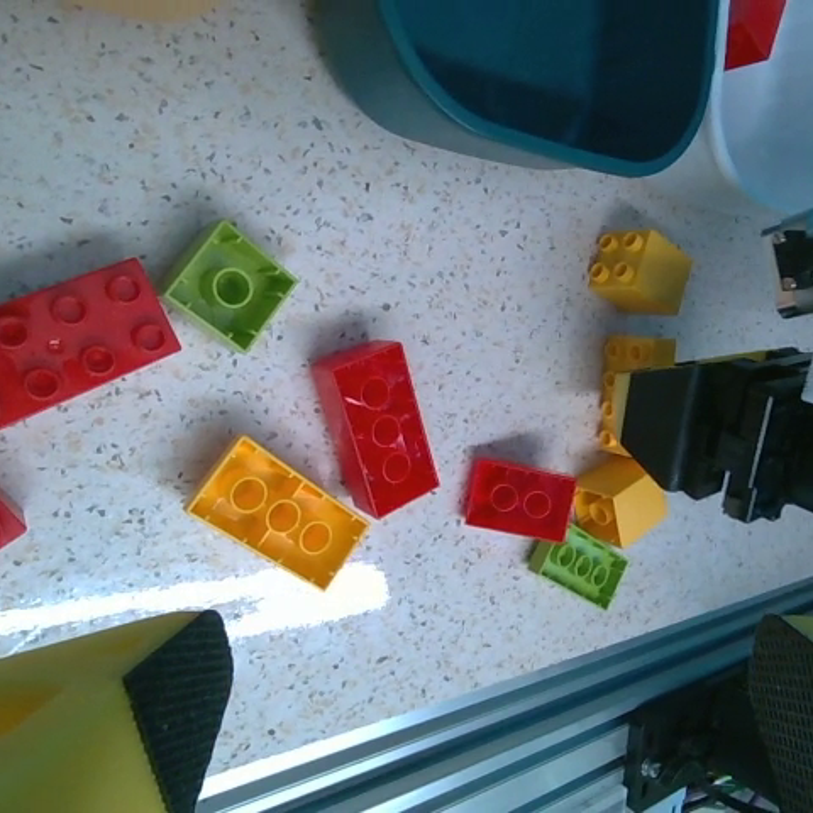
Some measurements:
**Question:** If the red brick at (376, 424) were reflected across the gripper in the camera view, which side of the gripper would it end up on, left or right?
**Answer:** Right

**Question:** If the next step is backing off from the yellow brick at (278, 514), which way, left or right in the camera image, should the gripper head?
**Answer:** Right

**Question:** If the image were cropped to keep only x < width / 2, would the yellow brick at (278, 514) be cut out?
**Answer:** No

